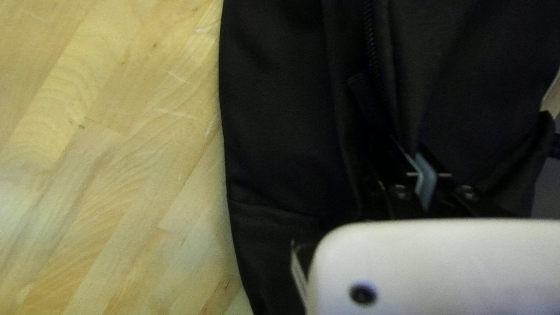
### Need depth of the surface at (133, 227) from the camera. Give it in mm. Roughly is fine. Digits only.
243

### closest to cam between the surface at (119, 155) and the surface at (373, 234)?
surface at (373, 234)

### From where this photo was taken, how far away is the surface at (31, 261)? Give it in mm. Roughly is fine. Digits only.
215

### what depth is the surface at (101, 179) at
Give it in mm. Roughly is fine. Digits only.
221

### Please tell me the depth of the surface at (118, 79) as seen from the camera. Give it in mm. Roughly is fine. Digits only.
208

